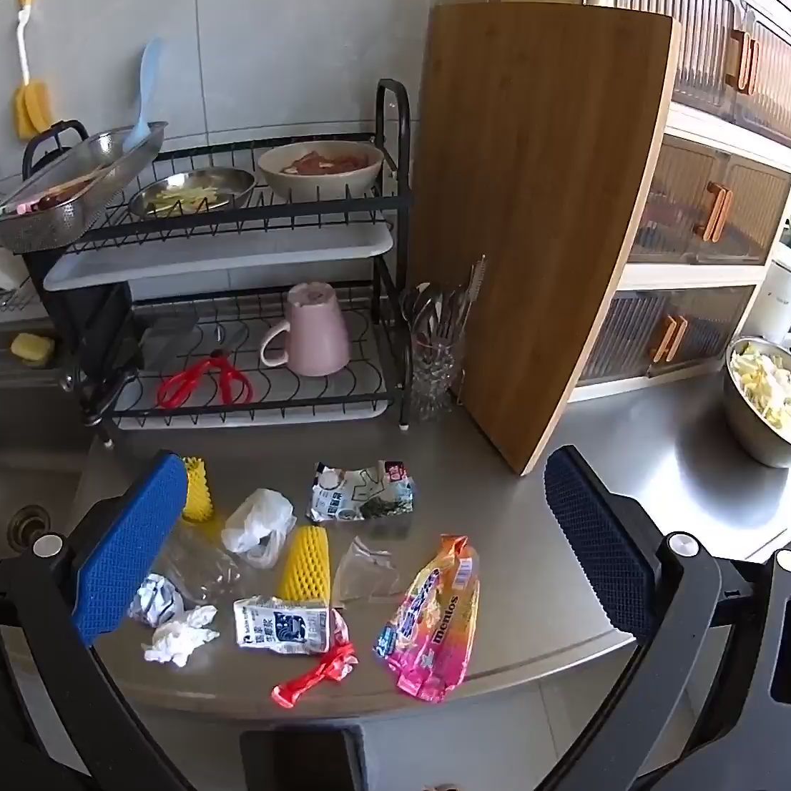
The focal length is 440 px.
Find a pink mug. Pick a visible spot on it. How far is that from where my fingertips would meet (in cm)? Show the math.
Where the fingertips would meet: pixel (366, 452), depth ≈ 12.9 cm
Pink mug: pixel (318, 350), depth ≈ 55.8 cm
Ahead = object depth − fingertip depth = 55.8 − 12.9 = 42.9 cm
Right of the fingertips ≈ -5.7 cm
Down from the fingertips ≈ -1.3 cm
Total distance = √(ahead² + right² + down²) = √(42.9² + (-5.7)² + (-1.3)²) = 43.3 cm
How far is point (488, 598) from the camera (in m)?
0.37
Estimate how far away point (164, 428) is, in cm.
50.9
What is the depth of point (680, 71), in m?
0.30
